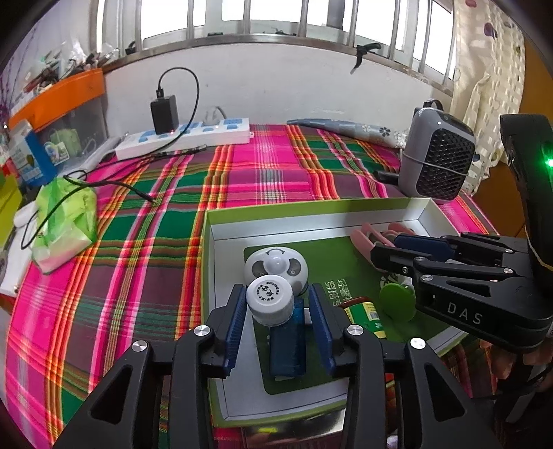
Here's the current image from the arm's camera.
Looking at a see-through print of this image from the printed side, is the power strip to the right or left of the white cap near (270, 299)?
Left.
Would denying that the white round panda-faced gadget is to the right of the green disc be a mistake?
No.
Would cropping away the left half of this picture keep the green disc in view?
Yes.
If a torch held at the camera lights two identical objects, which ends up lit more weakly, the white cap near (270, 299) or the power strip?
The power strip.
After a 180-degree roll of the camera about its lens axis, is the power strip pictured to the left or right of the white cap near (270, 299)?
Right.
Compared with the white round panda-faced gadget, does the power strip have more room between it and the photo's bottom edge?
Yes.
